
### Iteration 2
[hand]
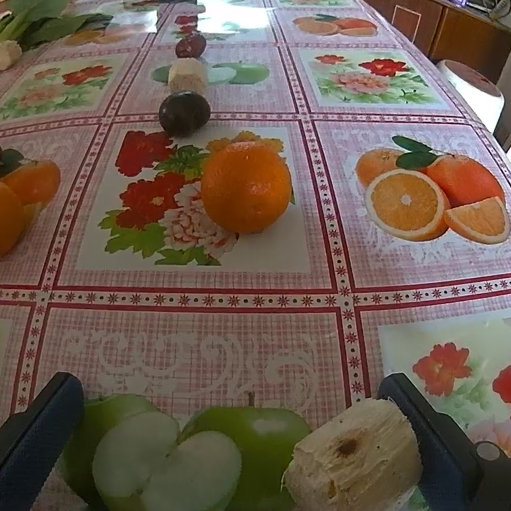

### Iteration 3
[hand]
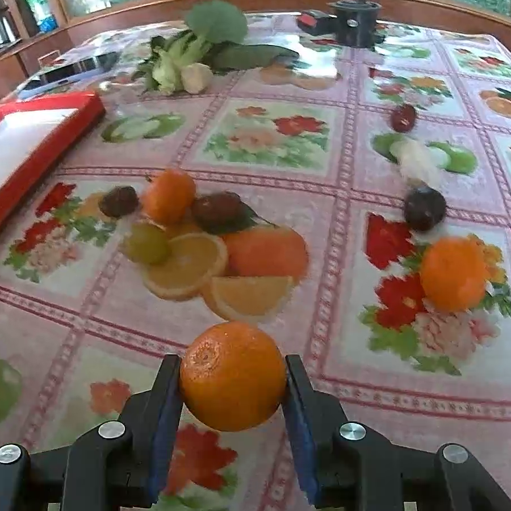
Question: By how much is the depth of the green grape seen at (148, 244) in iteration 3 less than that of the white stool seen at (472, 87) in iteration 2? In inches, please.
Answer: 22.4

